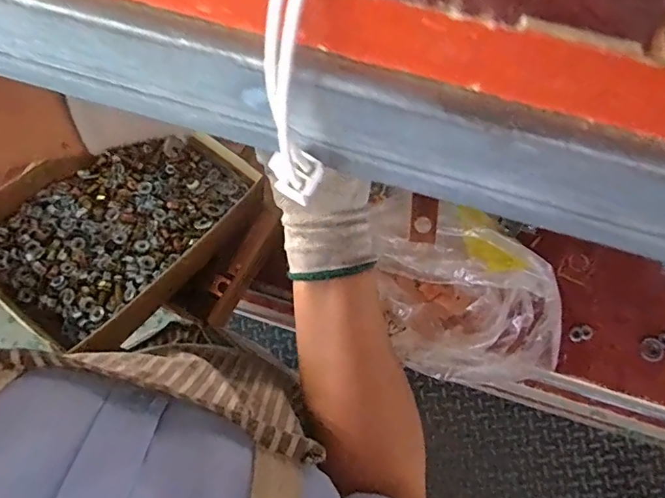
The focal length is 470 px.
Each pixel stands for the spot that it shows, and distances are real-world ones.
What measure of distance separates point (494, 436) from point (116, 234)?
1.252 metres

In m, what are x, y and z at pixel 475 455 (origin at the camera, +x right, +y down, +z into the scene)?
(0.396, 0.574, 1.312)

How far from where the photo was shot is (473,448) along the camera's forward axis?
1316 millimetres

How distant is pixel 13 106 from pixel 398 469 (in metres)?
0.320

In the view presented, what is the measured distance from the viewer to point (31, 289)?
1.190 feet

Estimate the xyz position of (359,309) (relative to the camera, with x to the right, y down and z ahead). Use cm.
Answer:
(1.9, 4.3, 33.2)

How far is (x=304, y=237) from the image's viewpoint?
1.090 ft

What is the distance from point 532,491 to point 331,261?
128.5cm

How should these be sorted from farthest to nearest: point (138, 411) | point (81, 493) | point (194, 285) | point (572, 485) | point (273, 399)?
point (572, 485) → point (194, 285) → point (273, 399) → point (138, 411) → point (81, 493)

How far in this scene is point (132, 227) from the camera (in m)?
0.394

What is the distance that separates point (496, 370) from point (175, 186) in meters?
0.323

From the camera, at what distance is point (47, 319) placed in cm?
35.7

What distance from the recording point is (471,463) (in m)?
1.308

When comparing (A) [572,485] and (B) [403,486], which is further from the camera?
(A) [572,485]

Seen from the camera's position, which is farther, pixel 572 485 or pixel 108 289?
pixel 572 485

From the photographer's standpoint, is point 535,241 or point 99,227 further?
point 535,241

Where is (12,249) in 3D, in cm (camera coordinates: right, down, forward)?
(-25.2, 0.0, 37.0)

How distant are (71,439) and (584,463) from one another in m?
1.446

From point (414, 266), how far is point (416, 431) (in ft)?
0.413

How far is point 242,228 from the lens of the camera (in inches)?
16.84

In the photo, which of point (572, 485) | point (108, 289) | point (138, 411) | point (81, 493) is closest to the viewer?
point (81, 493)

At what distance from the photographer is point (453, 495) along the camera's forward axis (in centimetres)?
129.5

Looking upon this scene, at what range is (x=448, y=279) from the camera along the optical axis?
0.388 meters
